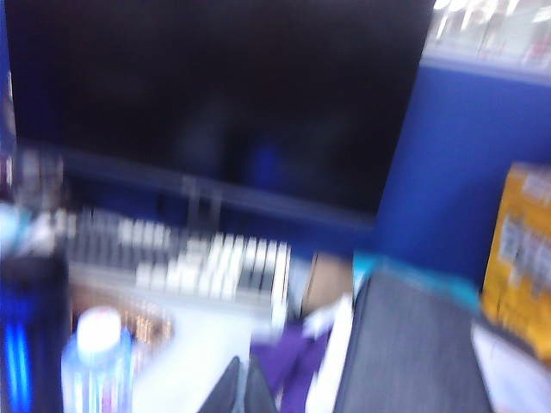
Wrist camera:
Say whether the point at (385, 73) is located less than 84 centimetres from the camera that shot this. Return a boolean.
true
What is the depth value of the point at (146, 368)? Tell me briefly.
Looks like 49.7 centimetres.
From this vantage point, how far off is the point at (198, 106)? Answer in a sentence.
It's about 59.3 centimetres away.
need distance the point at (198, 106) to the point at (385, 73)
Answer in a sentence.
They're about 27.6 centimetres apart.
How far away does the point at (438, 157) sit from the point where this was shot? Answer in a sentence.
I'd estimate 68.2 centimetres.
